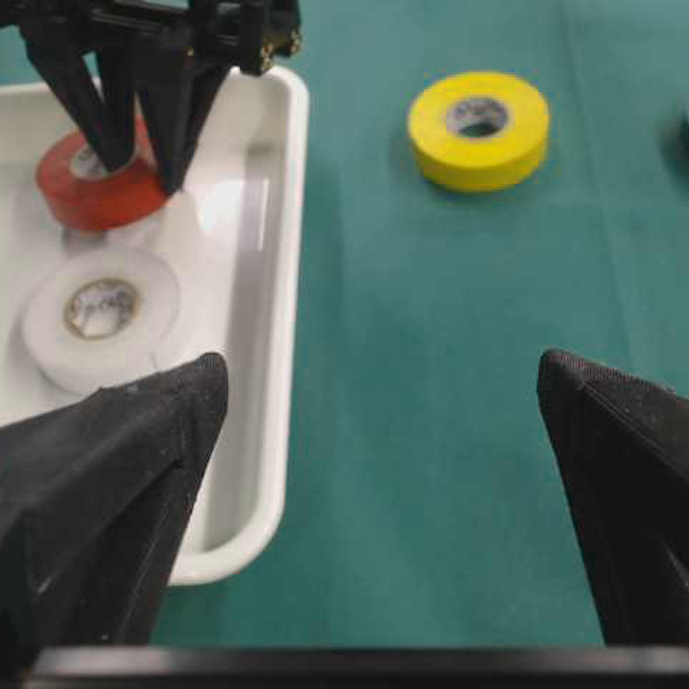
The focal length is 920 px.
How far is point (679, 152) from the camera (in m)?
0.494
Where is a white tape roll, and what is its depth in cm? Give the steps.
Position in the image: (98, 319)
Edge pixels: (26, 344), (180, 293)
Span in the image = √((180 − 26)² + (344 − 293)²) = 162 px
Actual span ≈ 7.7 cm
Depth = focal length × actual span ÷ span in the image = 920 × 7.7 ÷ 162 = 43.7 cm
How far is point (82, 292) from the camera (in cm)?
45.2
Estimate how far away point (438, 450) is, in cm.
40.3
